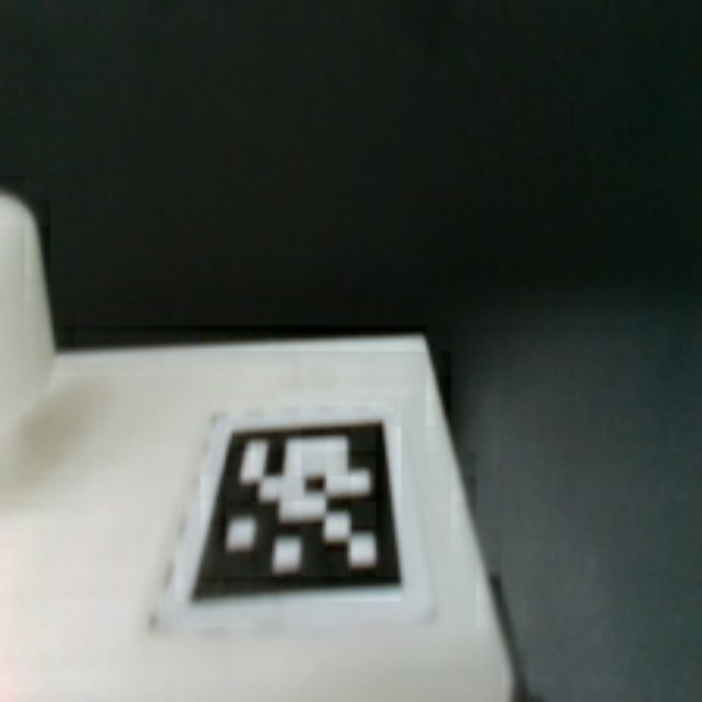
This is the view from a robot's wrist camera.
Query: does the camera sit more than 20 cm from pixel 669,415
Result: No
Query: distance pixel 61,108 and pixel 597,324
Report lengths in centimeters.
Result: I'd say 9.7 cm.
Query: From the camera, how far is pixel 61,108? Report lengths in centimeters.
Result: Maybe 8.6 cm.
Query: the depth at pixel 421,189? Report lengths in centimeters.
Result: Roughly 8.7 cm.
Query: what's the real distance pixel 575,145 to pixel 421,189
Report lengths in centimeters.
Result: Best guess: 2.6 cm.
